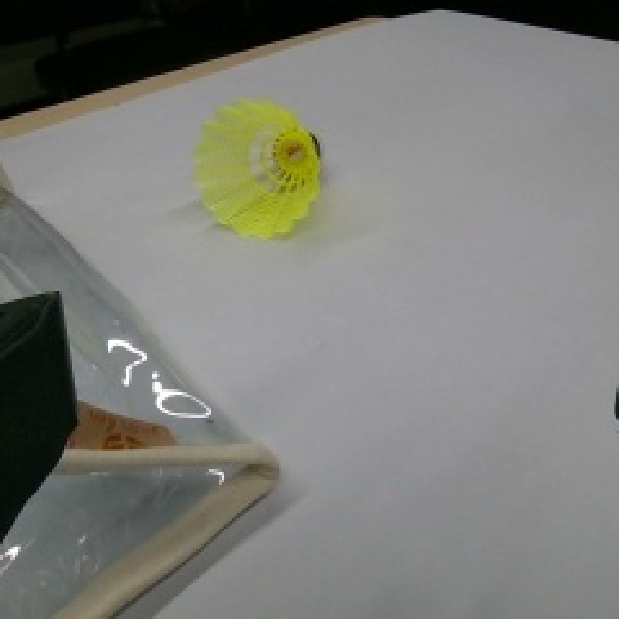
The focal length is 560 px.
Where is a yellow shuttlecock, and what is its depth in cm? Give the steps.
Position in the image: (256, 153)
Endpoints: (257, 101), (257, 235)
Apparent size = 235 - 101 = 134 px
Real size ≈ 6.4 cm
Depth = focal length * real size / apparent size = 560 * 6.4 / 134 = 26.7 cm
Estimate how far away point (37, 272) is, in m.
0.260
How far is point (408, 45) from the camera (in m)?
0.516
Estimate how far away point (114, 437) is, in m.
0.154
